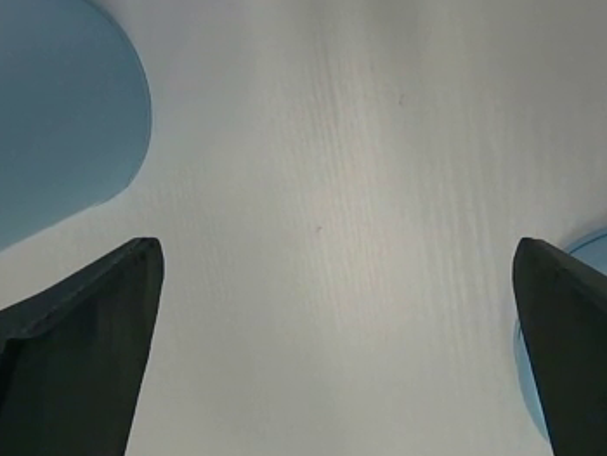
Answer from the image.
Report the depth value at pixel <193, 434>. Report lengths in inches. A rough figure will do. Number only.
14
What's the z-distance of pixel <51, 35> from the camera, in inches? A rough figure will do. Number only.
10
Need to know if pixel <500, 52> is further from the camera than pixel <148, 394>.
No.
